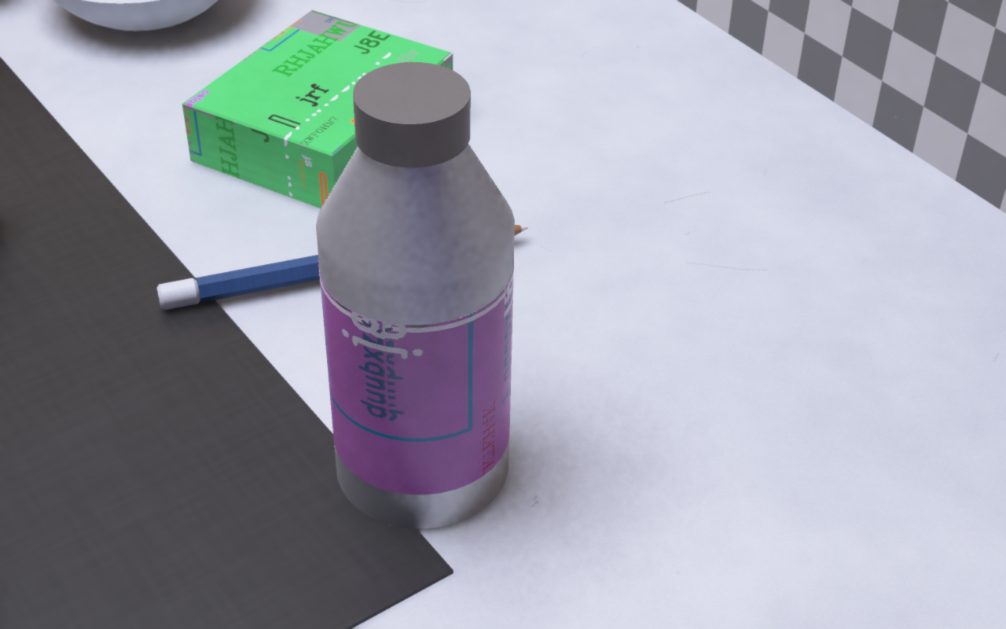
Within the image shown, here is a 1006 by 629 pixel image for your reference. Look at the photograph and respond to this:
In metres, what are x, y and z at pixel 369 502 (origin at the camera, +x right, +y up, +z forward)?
(-0.040, -0.057, 0.436)

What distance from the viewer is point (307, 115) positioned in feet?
1.839

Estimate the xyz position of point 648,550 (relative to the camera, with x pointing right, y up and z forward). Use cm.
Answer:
(4.4, -7.1, 43.4)

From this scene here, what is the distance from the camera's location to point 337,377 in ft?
1.354

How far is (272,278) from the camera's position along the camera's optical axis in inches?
20.34

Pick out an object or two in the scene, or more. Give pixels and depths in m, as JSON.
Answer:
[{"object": "bottle", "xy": [417, 305], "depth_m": 0.380}]

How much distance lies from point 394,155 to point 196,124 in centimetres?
22.8

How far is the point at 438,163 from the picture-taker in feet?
1.208

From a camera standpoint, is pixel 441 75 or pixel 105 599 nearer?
pixel 441 75

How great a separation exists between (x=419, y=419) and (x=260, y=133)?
0.624 ft

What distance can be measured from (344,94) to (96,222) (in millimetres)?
108

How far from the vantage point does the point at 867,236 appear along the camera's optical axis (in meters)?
0.554

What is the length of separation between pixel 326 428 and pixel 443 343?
93 mm

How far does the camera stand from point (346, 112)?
563 millimetres

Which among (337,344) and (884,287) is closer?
(337,344)

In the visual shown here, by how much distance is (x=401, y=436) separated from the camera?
16.22 inches

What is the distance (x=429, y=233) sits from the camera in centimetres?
37.3

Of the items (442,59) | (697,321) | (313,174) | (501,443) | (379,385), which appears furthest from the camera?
(442,59)
